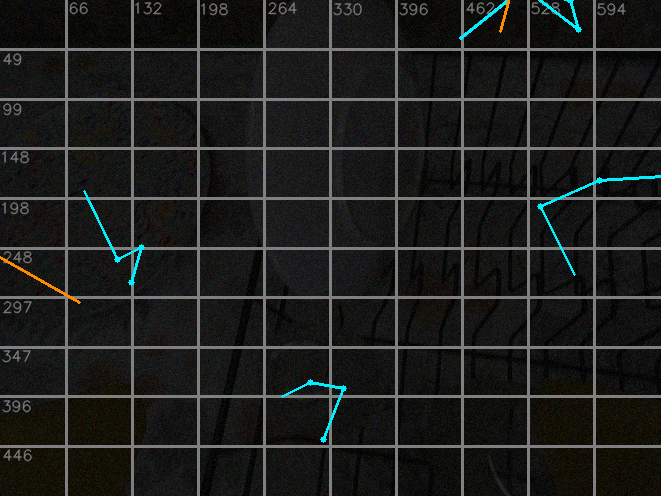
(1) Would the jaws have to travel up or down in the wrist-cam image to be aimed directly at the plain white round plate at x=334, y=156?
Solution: up
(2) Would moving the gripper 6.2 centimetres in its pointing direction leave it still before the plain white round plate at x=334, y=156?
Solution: yes
